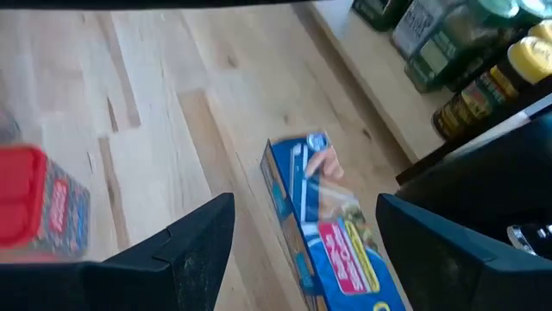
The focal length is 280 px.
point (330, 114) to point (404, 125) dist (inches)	3.5
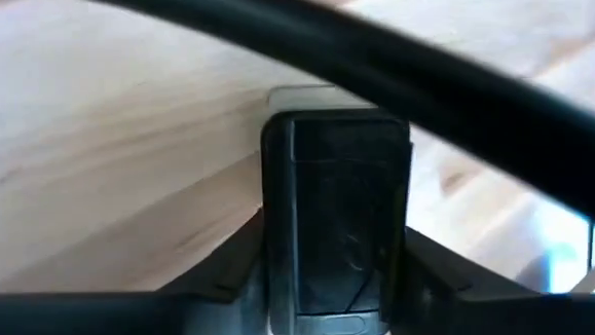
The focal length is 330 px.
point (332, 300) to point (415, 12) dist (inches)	6.0
